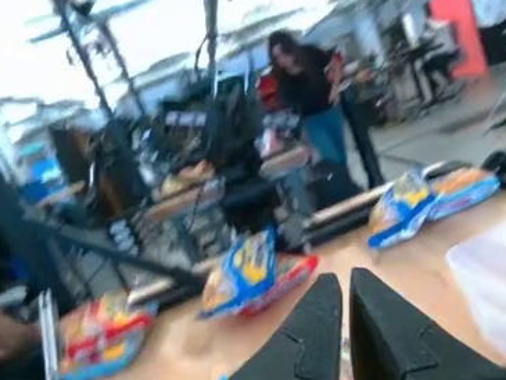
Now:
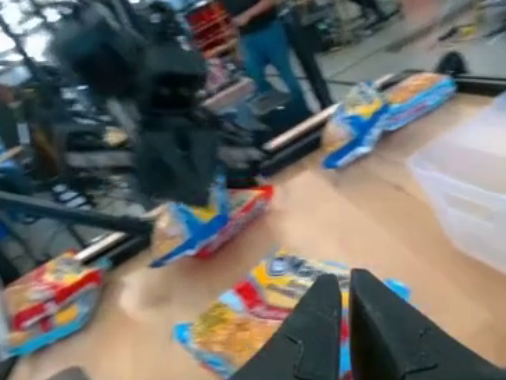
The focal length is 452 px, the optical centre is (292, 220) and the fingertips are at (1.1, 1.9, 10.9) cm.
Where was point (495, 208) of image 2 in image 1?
out of view
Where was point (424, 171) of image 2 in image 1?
[460, 264]
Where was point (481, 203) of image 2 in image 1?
out of view
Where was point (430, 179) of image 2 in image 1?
[464, 273]
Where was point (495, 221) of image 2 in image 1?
out of view
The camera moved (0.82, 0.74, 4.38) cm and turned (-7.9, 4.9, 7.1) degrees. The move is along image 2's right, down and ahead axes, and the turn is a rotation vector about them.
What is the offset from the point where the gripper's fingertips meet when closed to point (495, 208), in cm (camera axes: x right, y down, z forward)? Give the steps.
Match in image 1: out of view, so can't triangulate
Depth: about 27.9 cm
Right of the camera = (x - centre x) * depth / focal length = (495 - 292) * 27.9 / 452 = 12.5 cm
Down from the camera = (y - centre y) * depth / focal length = (208 - 220) * 27.9 / 452 = -0.7 cm
From the fingertips = (right, down, depth) - fingertips = (12.5, -0.7, 27.9) - (1.1, 1.9, 10.9) = (11.4, -2.6, 17.0) cm
If I closed now, would that point be between the fingertips? no
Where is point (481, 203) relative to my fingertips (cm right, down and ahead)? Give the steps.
Match in image 1: out of view, so can't triangulate
Depth: about 28.7 cm
Right of the camera = (x - centre x) * depth / focal length = (481 - 292) * 28.7 / 452 = 12.0 cm
Down from the camera = (y - centre y) * depth / focal length = (203 - 220) * 28.7 / 452 = -1.1 cm
From the fingertips = (right, down, depth) - fingertips = (12.0, -1.1, 28.7) - (1.1, 1.9, 10.9) = (10.9, -3.0, 17.8) cm
If I closed now, would that point be between the fingertips? no
